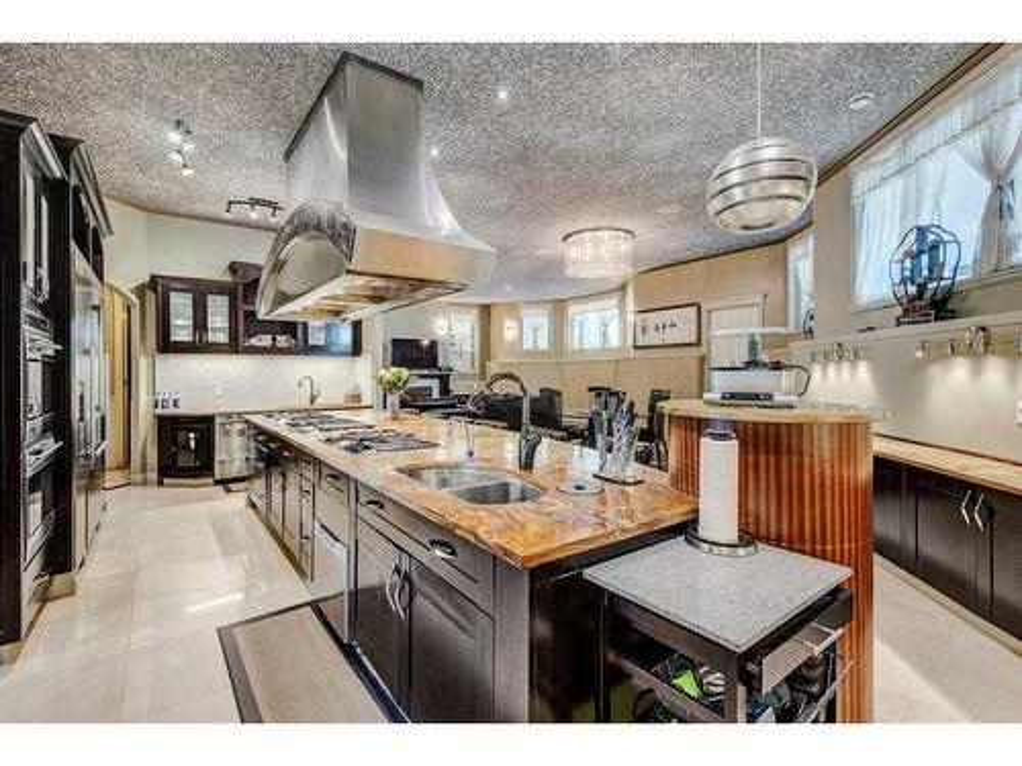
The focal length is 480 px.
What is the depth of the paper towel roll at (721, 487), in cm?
139.7
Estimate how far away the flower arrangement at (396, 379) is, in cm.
394.3
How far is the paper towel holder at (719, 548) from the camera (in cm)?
138.4
